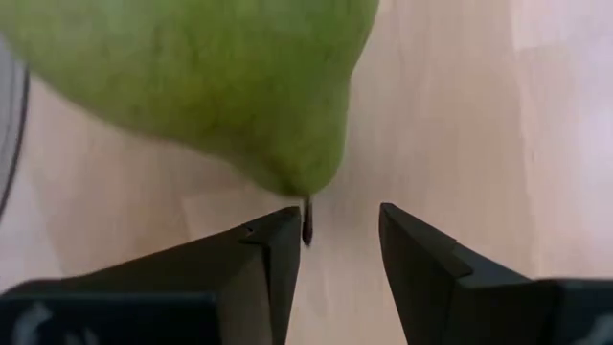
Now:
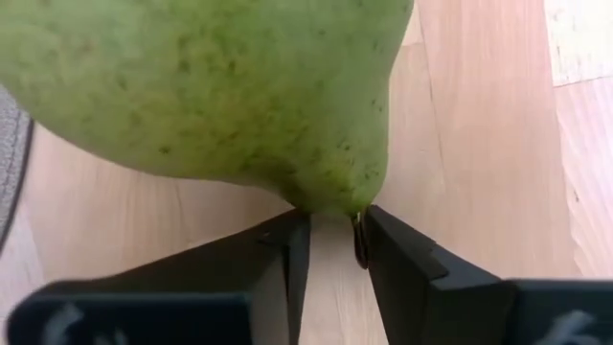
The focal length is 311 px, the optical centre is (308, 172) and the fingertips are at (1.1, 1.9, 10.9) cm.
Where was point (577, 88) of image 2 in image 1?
[535, 54]
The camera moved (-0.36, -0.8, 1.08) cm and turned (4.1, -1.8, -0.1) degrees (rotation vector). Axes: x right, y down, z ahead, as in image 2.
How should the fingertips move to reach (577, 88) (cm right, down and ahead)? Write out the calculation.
Same point in image 1: (535, 54)
Lens distortion: small
Without the rotation = (535, 54) rotated by (-4.1, 1.8, 0.1) degrees = (545, 77)
Disparity in x = 545 - 577 = -32 px
Pixels from centre = 545 - 308 = 237 px
Depth = (focal length * move right - pixels from centre * move ahead) / disparity = (311 * (-0.36) - 237 * 1.08) / (-32) = (-111.96 - 255.96) / (-32) = -367.92 / (-32) = 11.5 cm
Right of the camera ~ 10.1 cm
Down from the camera ~ -3.1 cm
From the fingertips = (right, down, depth) - fingertips = (10.1, -3.1, 11.5) - (1.1, 1.9, 10.9) = (9.0, -5.0, 0.6) cm
Between the fingers? no
